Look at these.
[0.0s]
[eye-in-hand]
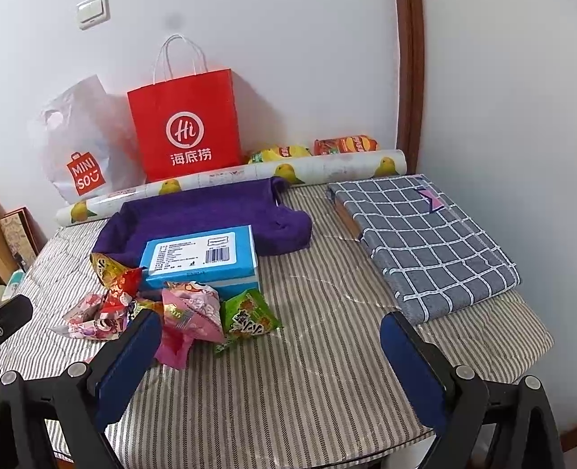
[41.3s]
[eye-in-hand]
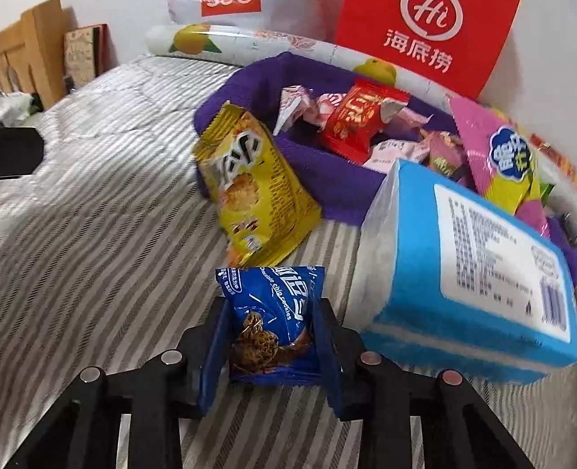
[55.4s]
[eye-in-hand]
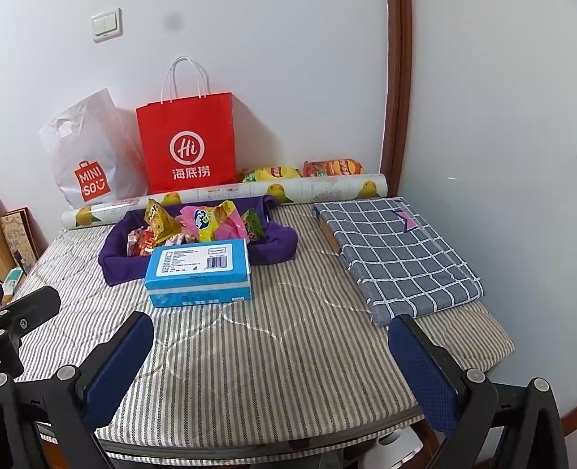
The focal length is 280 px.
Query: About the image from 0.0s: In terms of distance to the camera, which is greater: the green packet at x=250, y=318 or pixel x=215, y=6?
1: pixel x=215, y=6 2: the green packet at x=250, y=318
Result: 1
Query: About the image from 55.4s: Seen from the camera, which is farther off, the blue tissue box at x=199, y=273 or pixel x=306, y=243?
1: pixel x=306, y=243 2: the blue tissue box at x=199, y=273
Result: 1
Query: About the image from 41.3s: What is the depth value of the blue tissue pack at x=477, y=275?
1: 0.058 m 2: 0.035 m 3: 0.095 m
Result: 3
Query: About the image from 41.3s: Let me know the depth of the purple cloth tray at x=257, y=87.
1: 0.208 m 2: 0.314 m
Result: 1
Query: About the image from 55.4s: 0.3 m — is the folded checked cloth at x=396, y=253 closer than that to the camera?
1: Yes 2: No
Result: 2
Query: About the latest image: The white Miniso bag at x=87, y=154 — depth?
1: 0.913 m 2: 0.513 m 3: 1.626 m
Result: 2
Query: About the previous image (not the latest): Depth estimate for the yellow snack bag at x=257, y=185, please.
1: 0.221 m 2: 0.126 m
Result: 2
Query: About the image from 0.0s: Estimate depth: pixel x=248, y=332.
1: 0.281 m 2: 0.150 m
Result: 1
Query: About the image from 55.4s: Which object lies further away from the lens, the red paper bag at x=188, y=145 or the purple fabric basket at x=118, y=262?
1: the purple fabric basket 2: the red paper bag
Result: 2
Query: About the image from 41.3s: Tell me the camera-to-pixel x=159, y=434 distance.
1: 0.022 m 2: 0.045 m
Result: 2
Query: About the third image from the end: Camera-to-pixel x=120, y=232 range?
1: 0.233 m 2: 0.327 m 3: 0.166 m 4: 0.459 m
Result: 4
